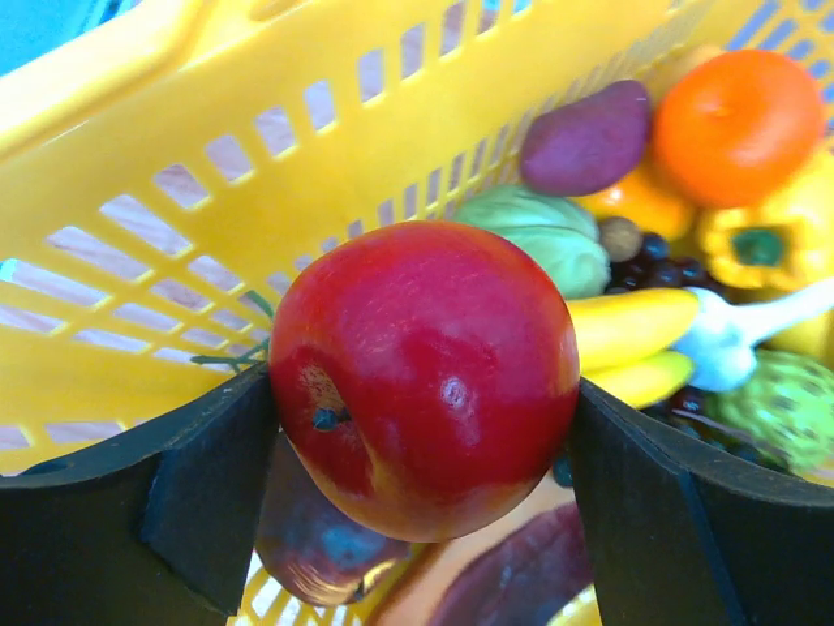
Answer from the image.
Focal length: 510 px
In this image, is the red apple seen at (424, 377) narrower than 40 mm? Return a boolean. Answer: false
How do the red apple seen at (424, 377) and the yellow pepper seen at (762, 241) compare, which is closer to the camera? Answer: red apple
